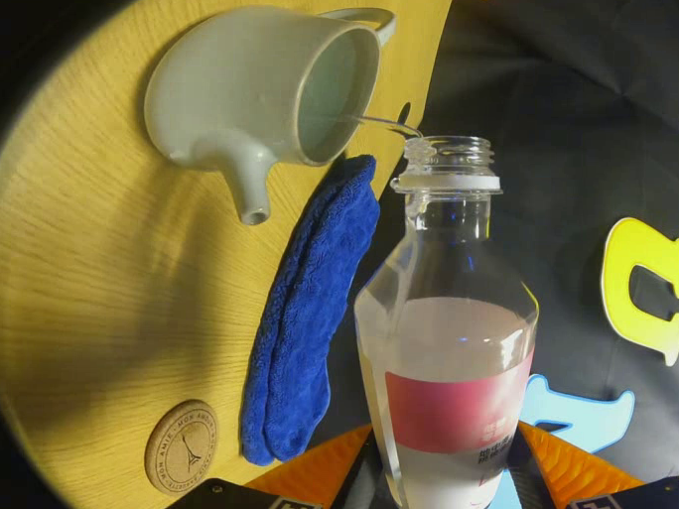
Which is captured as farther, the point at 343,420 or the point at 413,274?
the point at 343,420

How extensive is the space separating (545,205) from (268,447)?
0.666 metres

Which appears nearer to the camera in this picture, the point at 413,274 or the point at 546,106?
the point at 413,274

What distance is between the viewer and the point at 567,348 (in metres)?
0.444

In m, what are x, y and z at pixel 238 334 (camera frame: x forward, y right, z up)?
(0.235, -0.082, -0.067)

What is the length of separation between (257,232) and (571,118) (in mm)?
659

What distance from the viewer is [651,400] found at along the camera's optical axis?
1.178ft

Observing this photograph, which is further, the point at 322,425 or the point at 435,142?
the point at 322,425

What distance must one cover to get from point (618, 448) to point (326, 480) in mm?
712

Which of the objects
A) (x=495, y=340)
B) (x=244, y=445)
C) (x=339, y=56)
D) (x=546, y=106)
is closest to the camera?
(x=495, y=340)

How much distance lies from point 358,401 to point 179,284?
41.2 cm

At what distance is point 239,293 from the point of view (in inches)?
8.81

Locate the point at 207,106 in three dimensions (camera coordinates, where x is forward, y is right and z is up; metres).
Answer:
(0.079, -0.043, 0.049)

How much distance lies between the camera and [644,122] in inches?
16.37

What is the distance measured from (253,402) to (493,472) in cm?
23.5

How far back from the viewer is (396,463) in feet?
0.297

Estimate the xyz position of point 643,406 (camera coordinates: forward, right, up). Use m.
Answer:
(0.360, 0.611, -0.361)

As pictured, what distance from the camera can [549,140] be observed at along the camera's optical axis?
0.512m

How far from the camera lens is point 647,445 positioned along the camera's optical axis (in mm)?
321

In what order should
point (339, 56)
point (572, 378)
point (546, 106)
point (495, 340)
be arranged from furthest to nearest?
1. point (546, 106)
2. point (572, 378)
3. point (339, 56)
4. point (495, 340)

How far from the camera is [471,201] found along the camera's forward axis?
0.263 feet

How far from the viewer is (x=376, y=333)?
0.270ft

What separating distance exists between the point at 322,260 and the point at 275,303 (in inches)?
2.34
